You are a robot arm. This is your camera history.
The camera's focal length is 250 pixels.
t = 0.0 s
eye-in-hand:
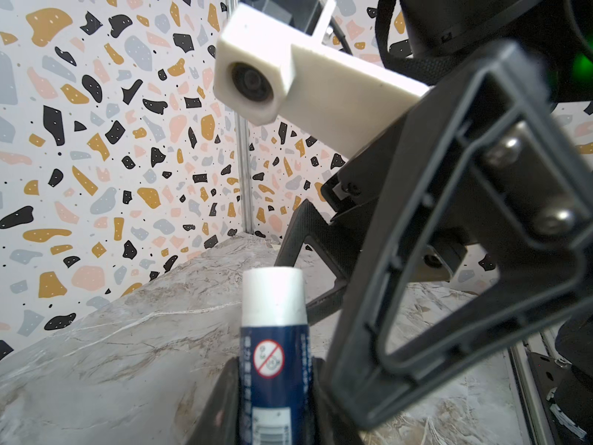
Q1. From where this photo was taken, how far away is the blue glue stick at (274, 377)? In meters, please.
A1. 0.074 meters

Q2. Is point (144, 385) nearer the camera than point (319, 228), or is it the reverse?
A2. point (319, 228)

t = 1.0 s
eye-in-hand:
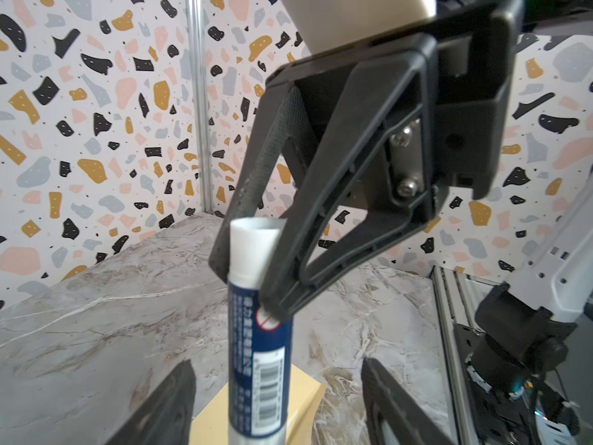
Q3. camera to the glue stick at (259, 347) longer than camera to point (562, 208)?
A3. nope

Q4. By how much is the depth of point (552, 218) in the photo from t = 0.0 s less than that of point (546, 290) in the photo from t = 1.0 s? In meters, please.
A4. 0.244 meters

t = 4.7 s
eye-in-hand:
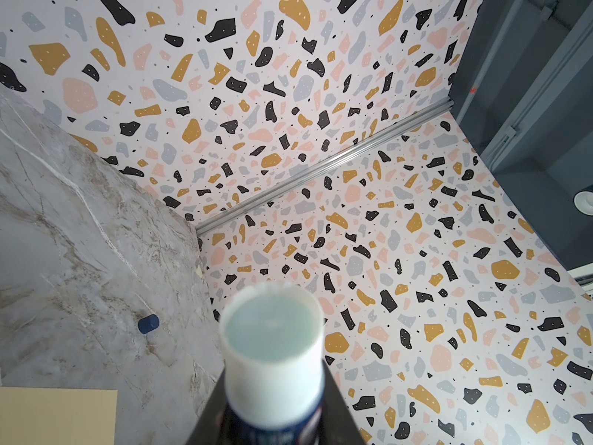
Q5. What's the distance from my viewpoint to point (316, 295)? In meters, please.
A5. 0.754 meters

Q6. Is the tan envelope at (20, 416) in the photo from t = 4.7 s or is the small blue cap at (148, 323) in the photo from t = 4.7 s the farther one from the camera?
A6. the small blue cap

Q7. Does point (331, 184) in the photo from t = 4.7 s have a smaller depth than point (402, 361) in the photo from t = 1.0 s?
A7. nope

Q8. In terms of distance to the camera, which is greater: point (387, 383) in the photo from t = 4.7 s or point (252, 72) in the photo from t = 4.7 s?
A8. point (387, 383) in the photo from t = 4.7 s

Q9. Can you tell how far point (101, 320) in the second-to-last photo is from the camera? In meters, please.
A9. 0.400 meters

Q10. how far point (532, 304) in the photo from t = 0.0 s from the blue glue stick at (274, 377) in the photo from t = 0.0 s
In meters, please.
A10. 0.070 meters

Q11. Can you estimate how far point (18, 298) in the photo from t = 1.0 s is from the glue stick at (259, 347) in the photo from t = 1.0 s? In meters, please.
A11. 0.625 meters

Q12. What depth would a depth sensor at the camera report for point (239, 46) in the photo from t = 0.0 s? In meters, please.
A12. 0.097 meters

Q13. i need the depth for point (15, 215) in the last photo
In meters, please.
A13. 0.296 meters

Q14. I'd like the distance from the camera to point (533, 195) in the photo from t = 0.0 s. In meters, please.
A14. 0.069 meters

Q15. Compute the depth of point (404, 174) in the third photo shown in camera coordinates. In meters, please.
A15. 0.845 meters

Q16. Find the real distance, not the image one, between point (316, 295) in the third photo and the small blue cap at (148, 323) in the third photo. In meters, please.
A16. 0.468 meters

